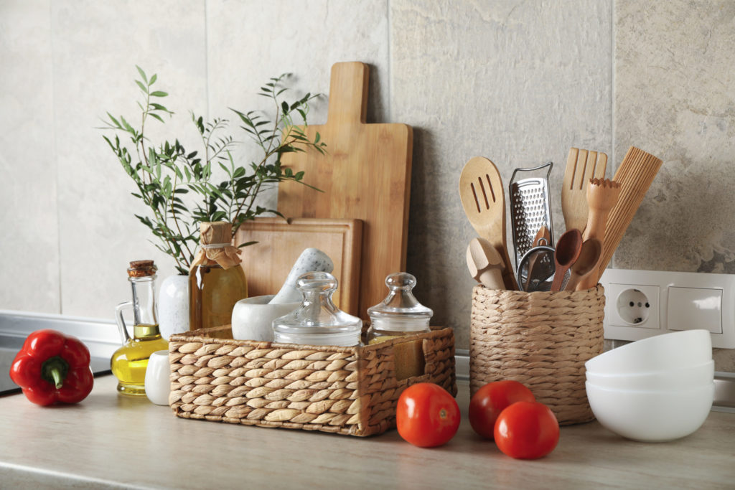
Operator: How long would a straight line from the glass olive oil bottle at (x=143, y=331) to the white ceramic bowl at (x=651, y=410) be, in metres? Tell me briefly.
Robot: That's roughly 0.64m.
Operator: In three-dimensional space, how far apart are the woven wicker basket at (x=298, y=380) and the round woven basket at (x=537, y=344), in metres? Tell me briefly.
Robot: 0.26m
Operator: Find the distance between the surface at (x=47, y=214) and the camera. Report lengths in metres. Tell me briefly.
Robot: Approximately 1.77m.
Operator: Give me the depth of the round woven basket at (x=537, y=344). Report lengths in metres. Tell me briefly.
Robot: I'd say 1.20m.
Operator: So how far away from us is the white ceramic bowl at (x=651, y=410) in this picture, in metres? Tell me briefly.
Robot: Roughly 1.13m.
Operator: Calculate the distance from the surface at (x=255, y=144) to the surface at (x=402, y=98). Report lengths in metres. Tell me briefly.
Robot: ~0.24m
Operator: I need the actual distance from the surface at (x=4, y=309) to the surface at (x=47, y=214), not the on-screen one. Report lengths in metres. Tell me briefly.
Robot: Straight line: 0.19m.
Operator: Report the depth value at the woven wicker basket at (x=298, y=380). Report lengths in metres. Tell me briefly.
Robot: 1.18m or so.
